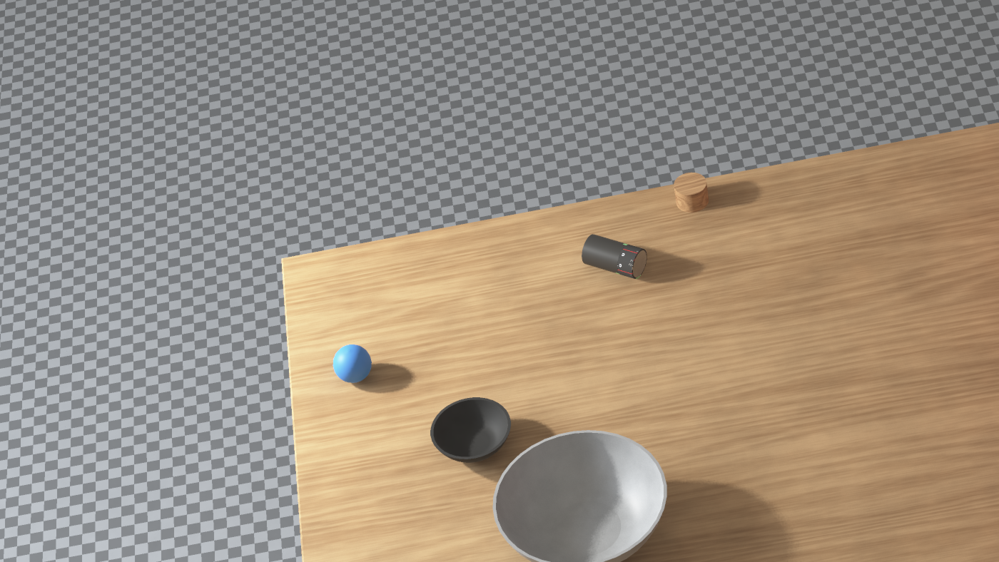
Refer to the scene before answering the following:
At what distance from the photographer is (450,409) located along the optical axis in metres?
2.527

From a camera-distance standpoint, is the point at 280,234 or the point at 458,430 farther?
the point at 280,234

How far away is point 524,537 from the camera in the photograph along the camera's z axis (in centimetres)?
240.5

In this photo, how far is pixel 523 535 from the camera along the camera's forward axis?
240.5 cm

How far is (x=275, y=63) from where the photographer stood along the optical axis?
14.187ft

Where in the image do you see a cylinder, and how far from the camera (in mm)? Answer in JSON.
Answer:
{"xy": [691, 192], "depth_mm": 2690}

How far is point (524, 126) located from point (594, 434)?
1721 millimetres

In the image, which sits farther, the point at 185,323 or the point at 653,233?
the point at 185,323

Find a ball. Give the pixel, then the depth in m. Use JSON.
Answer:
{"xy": [352, 363], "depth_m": 2.578}

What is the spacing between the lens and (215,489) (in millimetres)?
3659

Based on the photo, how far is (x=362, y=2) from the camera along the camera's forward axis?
4.406 m

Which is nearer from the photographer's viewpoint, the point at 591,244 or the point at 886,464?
the point at 886,464

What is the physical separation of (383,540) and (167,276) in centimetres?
161.7

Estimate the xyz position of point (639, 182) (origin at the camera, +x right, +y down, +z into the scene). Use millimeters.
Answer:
(222, -156, 3976)

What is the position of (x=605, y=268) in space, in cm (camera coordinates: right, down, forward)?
(11.2, -1.3, 264.8)

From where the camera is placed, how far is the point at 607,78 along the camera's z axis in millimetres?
4164

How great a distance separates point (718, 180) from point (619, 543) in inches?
20.01

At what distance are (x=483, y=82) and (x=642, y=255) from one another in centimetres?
160.4

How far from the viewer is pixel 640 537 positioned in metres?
2.383
